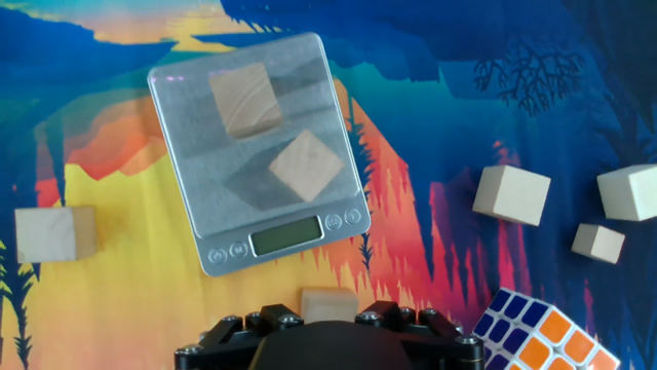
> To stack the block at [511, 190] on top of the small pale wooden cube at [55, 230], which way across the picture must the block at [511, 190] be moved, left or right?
left
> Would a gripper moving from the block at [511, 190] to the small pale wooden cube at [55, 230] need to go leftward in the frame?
yes
